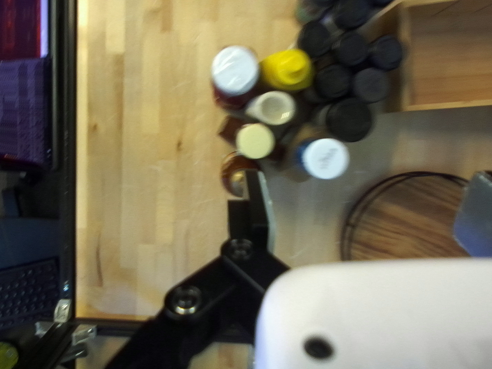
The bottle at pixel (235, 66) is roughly 5.4 cm across.
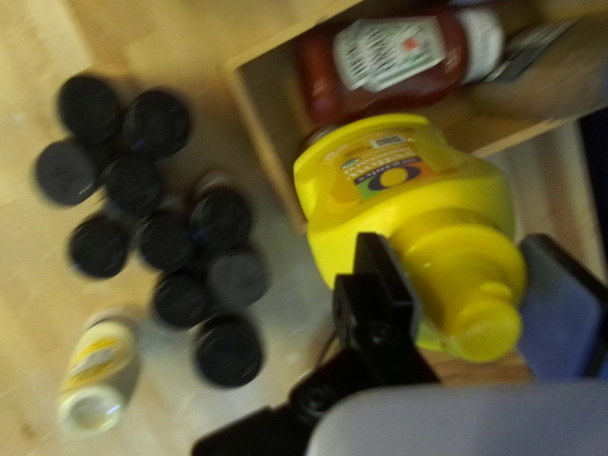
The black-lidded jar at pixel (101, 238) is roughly 4.2 cm across.
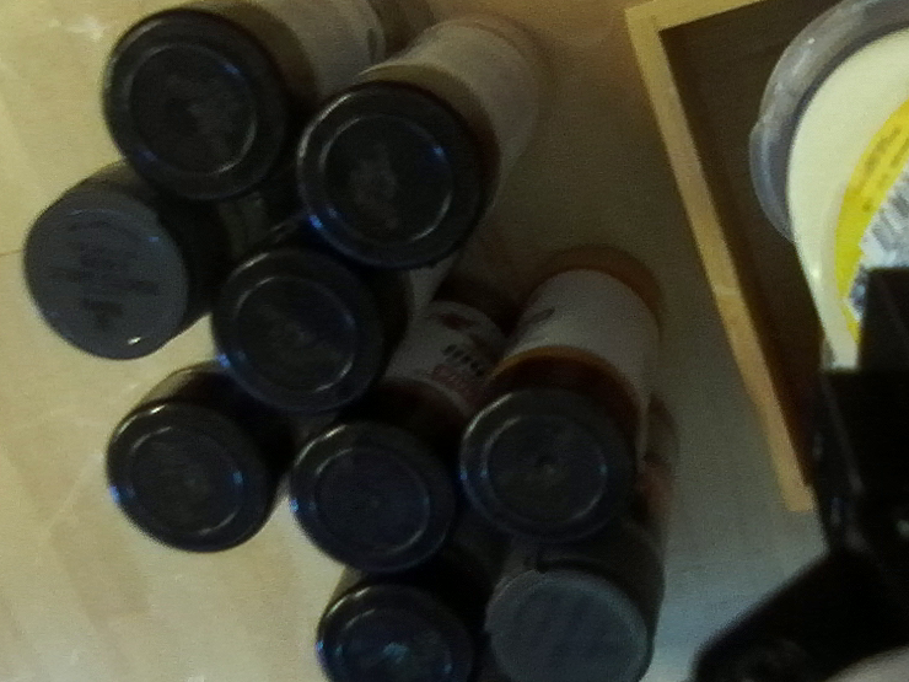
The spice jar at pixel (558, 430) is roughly 3.9 cm across.
